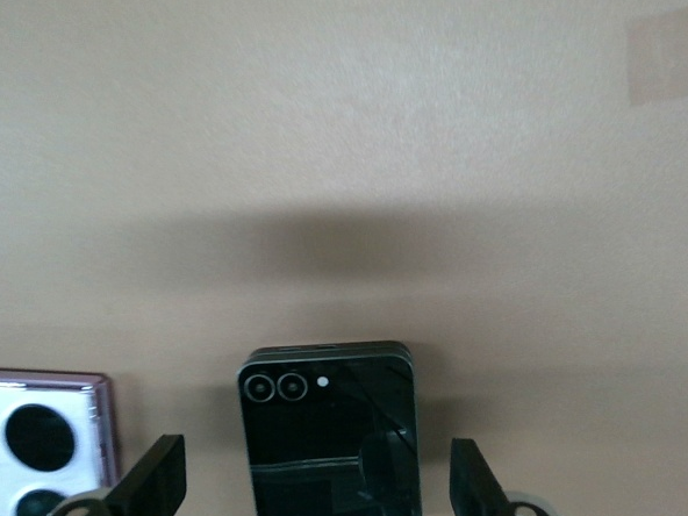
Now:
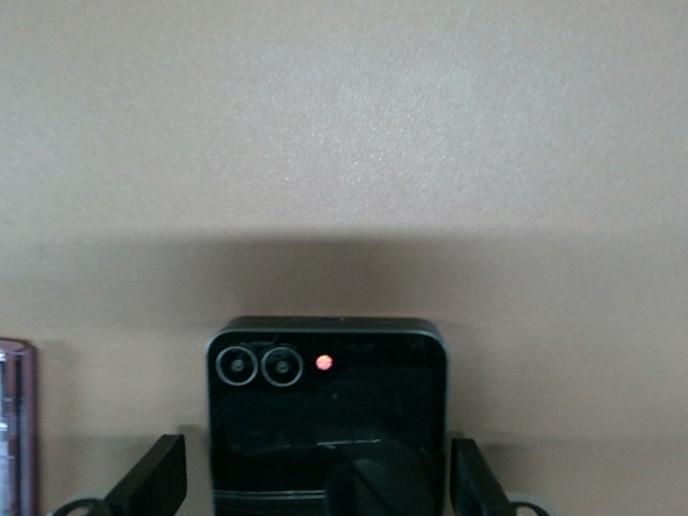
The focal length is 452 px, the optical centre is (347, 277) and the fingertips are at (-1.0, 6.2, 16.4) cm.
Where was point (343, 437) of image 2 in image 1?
[342, 430]
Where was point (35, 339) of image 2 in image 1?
[109, 372]
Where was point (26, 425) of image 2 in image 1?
[109, 434]
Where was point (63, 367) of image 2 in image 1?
[131, 391]
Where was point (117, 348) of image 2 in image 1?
[170, 375]
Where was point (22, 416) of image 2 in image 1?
[106, 428]
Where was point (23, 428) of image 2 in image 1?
[107, 436]
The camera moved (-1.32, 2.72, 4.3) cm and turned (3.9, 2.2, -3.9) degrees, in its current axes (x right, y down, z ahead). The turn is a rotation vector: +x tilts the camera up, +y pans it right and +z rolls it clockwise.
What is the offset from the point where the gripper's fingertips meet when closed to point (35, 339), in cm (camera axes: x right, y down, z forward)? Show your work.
In image 1: (109, 372)
Lens distortion: small
With the camera's turn undone = (109, 372) rotated by (-3.9, -2.2, 3.9) degrees = (75, 389)
Parallax in y = 389 - 339 = 50 px
Pixels from centre = 389 - 277 = 112 px
Depth = (focal length * move down - pixels from centre * move ahead) / parallax = (452 * 2.72 - 112 * 4.3) / 50 = (1229.44 - 481.6) / 50 = 747.84 / 50 = 15.0 cm
Right of the camera ≈ -10.5 cm
Down from the camera ≈ 2.1 cm
From the fingertips = (right, down, depth) - fingertips = (-10.5, 2.1, 15.0) - (-1.0, 6.2, 16.4) = (-9.5, -4.1, -1.4) cm
Between the fingers? no
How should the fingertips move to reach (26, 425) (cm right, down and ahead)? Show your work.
In image 1: (109, 434)
Lens distortion: small
With the camera's turn undone = (109, 434) rotated by (-3.9, -2.2, 3.9) degrees = (68, 455)
Parallax in x = 68 - 26 = 42 px
Pixels from centre = 68 - 347 = -279 px
Depth = (focal length * move right - pixels from centre * move ahead) / parallax = (452 * (-1.32) - (-279) * 4.3) / 42 = (-596.64 - (-1199.7)) / 42 = 603.06 / 42 = 14.4 cm
Right of the camera ≈ -10.4 cm
Down from the camera ≈ 4.8 cm
From the fingertips = (right, down, depth) - fingertips = (-10.4, 4.8, 14.4) - (-1.0, 6.2, 16.4) = (-9.4, -1.4, -2.0) cm
Between the fingers? no
